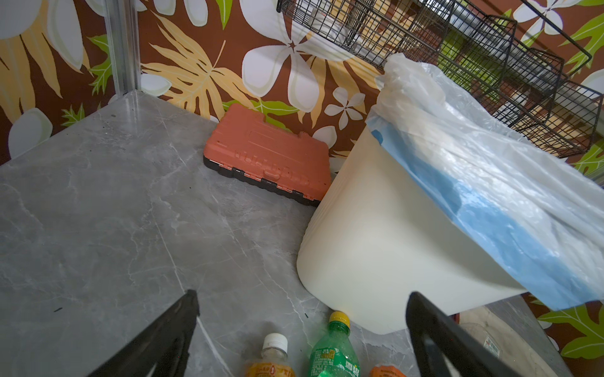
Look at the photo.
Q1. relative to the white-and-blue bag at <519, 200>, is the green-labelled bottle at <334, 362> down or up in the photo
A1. Down.

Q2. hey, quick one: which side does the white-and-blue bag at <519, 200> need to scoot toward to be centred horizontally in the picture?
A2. Left.

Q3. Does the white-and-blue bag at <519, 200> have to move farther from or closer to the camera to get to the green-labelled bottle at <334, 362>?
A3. Farther.

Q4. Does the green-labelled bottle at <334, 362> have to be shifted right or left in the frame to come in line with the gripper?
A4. Left.

